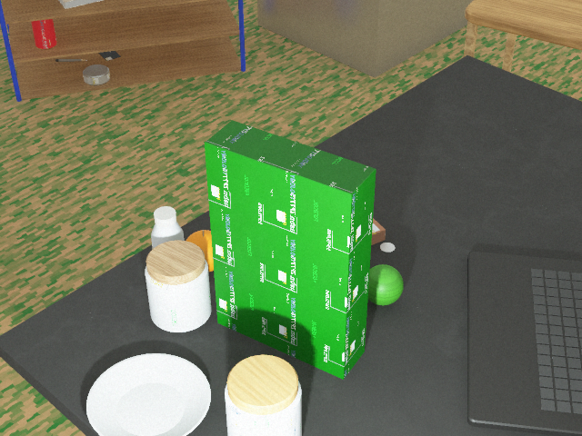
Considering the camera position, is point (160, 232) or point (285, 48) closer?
point (160, 232)

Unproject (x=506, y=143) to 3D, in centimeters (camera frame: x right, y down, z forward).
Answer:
(37.5, -13.0, 163.6)

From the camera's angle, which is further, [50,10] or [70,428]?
[50,10]

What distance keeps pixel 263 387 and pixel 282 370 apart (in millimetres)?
33

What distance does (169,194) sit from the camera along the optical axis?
2598 mm

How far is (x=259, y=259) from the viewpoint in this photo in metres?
1.170

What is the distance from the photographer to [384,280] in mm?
1283

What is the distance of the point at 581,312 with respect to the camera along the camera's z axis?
1.287m

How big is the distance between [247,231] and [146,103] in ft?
6.255

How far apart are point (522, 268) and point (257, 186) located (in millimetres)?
469

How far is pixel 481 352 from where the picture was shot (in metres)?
1.231

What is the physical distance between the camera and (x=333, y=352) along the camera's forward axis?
3.911 feet

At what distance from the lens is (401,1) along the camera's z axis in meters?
3.008

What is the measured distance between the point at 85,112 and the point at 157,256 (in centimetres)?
179.4

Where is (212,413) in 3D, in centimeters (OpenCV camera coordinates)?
(-9.8, 24.3, 116.9)

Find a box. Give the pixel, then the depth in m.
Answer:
(290, 244), 1.124 m

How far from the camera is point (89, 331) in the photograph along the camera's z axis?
128.1 cm

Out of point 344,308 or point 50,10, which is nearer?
point 344,308

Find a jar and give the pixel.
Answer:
(263,398)
